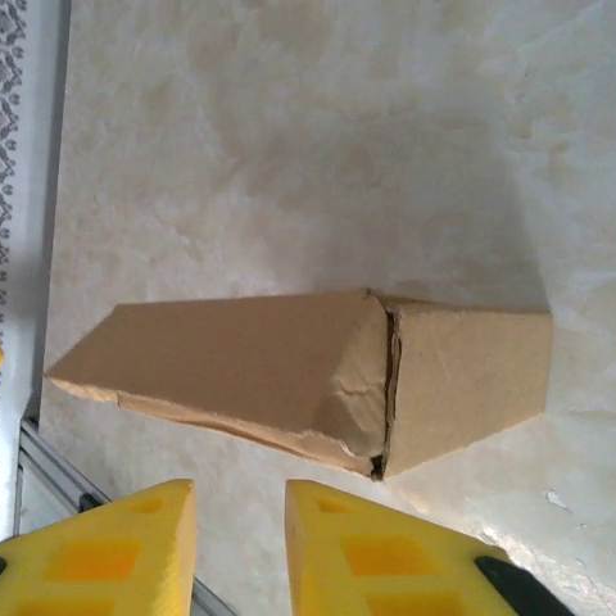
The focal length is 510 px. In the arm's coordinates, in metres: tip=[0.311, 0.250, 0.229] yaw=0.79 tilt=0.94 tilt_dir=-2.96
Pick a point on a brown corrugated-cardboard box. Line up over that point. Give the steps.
Brown corrugated-cardboard box: pixel (358, 381)
Going straight down, the gripper lands at: (577, 396)
Offset right in the image ≈ -0.010 m
Offset up in the image ≈ 0.018 m
Image right, in the arm's axes = (cos(yaw), sin(yaw)) = (cos(0.79), sin(0.79)) = (0.704, 0.710)
Image up, in the arm's axes = (-sin(yaw), cos(yaw)) = (-0.710, 0.704)
Move = offset right * image right + offset up * image up = -0.010 * (0.704, 0.710) + 0.018 * (-0.710, 0.704) = (-0.020, 0.006) m
Target = tip + move = (0.311, 0.250) + (-0.020, 0.006) = (0.291, 0.256) m
Distance to move = sqrt((-0.020)^2 + 0.006^2) = 0.021 m
Lined up to begin with (within 0.02 m)? 0.021 >= 0.02, so no
